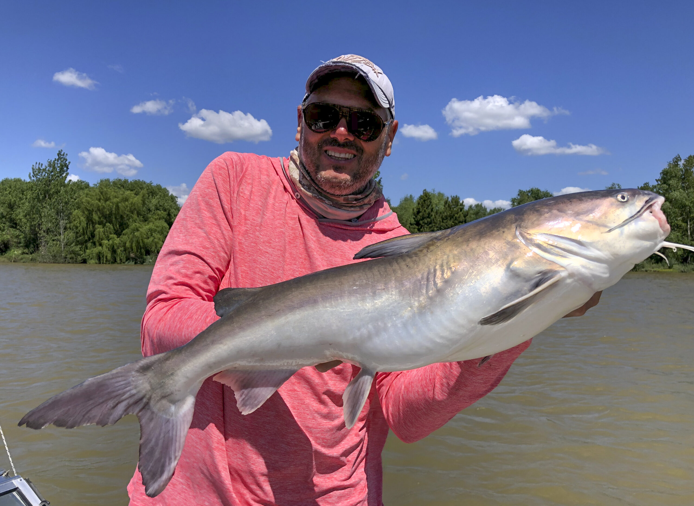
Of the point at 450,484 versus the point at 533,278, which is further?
the point at 450,484

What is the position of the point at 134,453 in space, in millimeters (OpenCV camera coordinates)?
(-2705, 2553, 6125)

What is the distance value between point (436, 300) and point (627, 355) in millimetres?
11336

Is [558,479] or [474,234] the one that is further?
[558,479]

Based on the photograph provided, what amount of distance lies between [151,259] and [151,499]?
47333 mm

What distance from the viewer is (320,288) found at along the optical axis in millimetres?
1556

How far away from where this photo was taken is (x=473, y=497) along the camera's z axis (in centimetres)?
522

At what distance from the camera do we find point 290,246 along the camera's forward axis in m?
2.24

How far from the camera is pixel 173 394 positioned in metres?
1.54

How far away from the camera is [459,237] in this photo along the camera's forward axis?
1.57m

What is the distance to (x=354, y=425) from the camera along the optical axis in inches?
83.4

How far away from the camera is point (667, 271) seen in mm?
39594

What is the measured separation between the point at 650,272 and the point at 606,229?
45.2 meters

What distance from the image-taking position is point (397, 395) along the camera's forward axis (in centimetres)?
227

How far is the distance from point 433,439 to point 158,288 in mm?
5779

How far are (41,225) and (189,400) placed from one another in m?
57.8

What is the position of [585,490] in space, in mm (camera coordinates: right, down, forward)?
(2606, 2588, 5238)

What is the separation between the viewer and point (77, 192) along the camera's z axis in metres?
53.0

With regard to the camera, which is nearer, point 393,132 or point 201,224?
point 201,224

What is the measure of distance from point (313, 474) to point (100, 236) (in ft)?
163

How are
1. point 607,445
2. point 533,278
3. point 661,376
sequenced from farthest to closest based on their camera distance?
point 661,376, point 607,445, point 533,278

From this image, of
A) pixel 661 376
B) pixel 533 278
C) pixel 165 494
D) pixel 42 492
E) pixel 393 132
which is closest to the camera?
pixel 533 278

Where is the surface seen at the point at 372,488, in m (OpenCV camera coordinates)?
(0.13, 1.18, 2.41)
